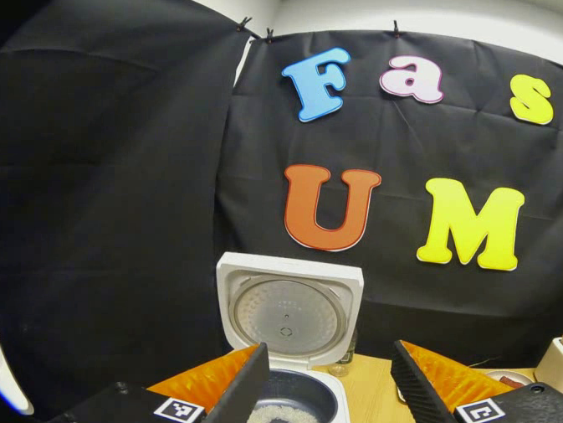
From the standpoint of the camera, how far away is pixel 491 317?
1.787 ft

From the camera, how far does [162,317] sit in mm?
733

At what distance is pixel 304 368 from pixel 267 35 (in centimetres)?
132.2

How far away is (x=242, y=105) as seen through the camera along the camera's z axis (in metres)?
0.934

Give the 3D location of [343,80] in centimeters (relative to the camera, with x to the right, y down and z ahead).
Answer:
(18.9, -52.6, 82.0)

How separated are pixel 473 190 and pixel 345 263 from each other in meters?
0.463

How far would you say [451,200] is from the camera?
655mm

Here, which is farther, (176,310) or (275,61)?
(275,61)

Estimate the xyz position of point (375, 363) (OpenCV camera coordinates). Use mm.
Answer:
(233, 471, 582)

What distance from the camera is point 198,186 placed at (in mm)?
855

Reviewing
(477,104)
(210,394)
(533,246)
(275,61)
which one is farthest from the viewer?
(275,61)

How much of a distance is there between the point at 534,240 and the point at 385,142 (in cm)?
58.5

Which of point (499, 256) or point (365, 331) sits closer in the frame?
point (499, 256)

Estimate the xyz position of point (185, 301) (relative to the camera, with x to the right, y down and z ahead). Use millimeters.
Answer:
(-334, 323, 805)

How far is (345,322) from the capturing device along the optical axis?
378mm

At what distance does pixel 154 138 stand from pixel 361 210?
674 mm

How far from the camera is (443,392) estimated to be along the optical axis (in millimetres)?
68

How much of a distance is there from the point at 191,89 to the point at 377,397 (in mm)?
1124

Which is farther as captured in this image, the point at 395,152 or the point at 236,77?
the point at 236,77

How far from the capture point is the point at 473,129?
0.629 m

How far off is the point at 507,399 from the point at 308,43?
117.0 centimetres

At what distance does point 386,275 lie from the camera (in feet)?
2.344

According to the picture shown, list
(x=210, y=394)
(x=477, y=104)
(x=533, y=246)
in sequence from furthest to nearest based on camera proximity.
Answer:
(x=477, y=104) → (x=533, y=246) → (x=210, y=394)
